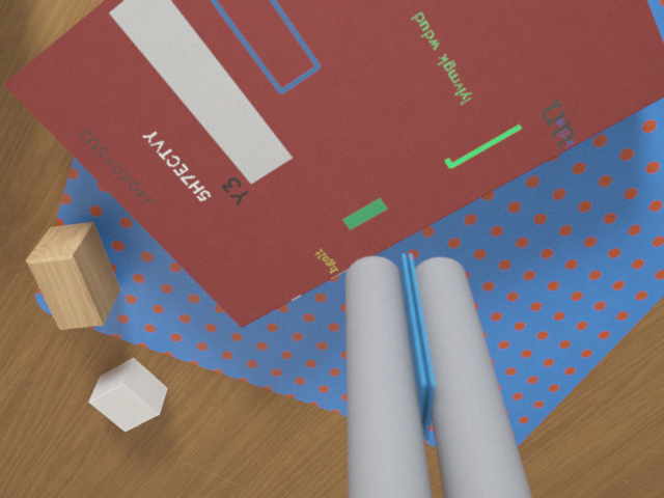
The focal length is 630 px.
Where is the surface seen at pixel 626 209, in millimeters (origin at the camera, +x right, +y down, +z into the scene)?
(125, -17, 266)

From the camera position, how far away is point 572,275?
0.934ft

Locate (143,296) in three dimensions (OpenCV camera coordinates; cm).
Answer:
(-8.8, 2.2, 29.3)

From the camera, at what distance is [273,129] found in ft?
0.70

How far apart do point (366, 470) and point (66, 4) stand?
0.21 metres

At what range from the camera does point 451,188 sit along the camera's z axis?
0.735ft

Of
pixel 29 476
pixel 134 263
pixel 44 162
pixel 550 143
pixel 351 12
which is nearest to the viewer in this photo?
pixel 351 12

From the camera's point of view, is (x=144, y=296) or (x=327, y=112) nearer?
(x=327, y=112)

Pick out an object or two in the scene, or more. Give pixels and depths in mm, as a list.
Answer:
- book [327, 118]: 210 mm
- block [75, 275]: 253 mm

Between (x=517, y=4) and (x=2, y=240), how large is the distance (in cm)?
23.1

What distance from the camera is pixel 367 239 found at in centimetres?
23.6

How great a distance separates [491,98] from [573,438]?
22.2 cm

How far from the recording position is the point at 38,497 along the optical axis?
14.85 inches

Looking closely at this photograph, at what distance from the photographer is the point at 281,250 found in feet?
0.78

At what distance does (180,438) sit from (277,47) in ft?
0.77

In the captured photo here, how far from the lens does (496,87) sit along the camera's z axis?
0.669 feet

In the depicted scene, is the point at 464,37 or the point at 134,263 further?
the point at 134,263

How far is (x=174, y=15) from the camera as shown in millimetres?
192
